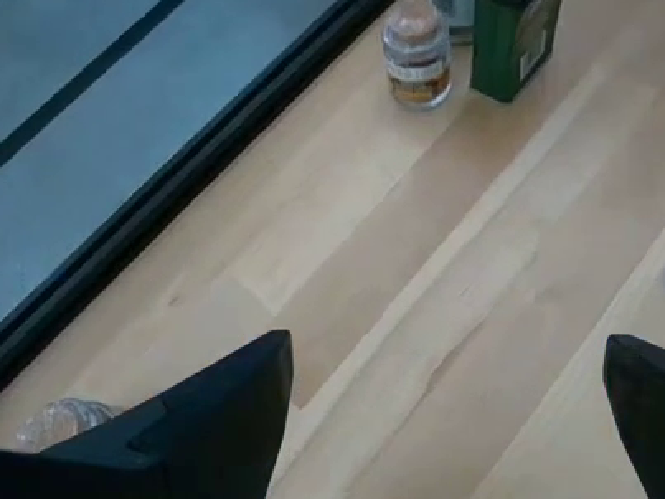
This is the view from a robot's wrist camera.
What distance separates the surface at (352, 278) from the surface at (461, 361), in metres? 0.079 m
Any idea how far the surface at (431, 227) is from the surface at (37, 202), in metres? 1.286 m
Compute the norm of the vector from the surface at (510, 65) to the surface at (203, 83). In metres, please. 1.195 m
Estimate the camera's range to the surface at (510, 65). In metres, please. 0.306 m
